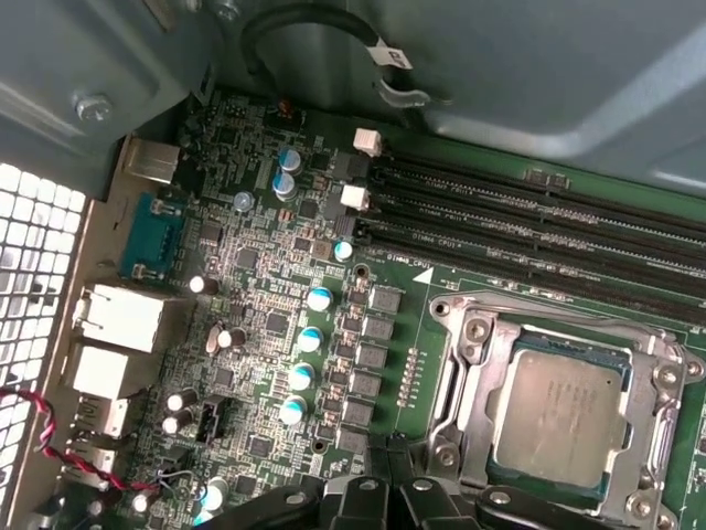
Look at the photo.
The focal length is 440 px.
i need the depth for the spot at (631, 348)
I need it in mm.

159 mm

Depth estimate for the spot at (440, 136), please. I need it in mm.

168 mm

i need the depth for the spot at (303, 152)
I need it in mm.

167 mm

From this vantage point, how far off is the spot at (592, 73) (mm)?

114 mm

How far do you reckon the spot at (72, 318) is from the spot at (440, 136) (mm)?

142 mm

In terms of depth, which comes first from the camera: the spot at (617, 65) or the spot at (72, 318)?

The spot at (617, 65)

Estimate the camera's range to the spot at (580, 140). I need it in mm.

149 mm

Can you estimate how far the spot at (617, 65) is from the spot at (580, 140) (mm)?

43 mm

